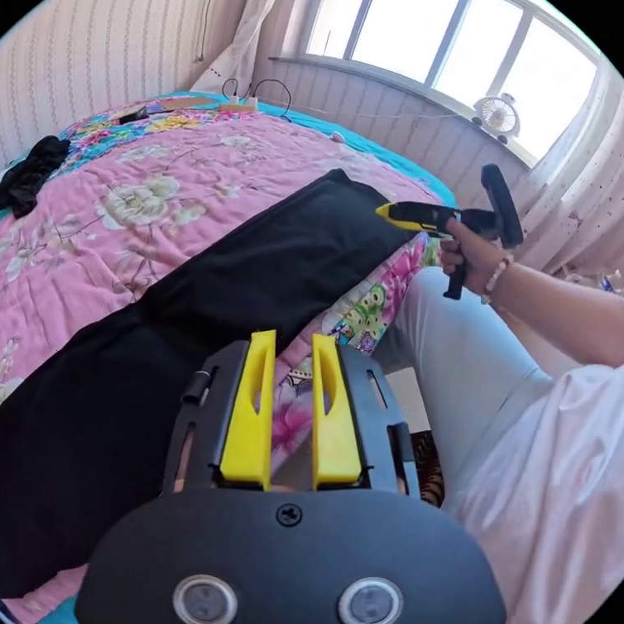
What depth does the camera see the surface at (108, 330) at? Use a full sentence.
Seen from the camera, the surface at (108, 330) lies at a depth of 0.236 m.

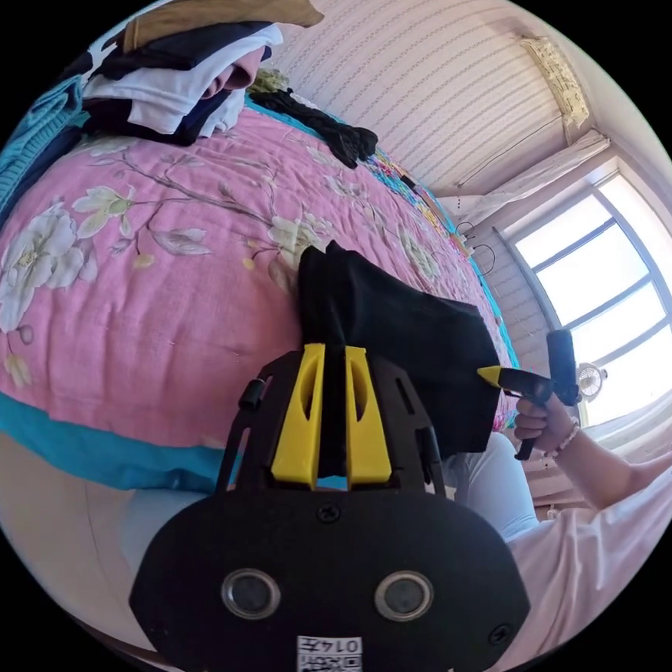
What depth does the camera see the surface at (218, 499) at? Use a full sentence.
Seen from the camera, the surface at (218, 499) lies at a depth of 0.044 m.

